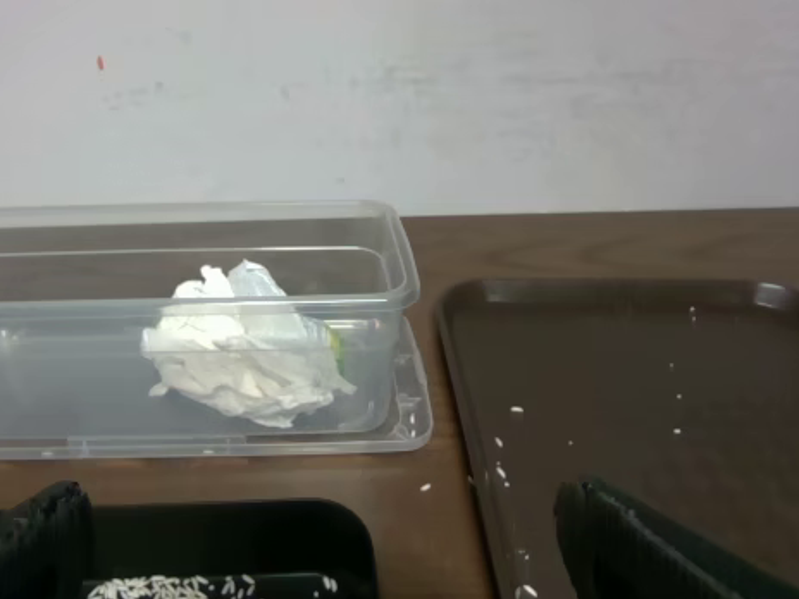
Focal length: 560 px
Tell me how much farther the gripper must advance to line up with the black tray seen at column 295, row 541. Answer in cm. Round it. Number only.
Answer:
11
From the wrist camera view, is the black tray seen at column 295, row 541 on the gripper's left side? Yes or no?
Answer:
Yes
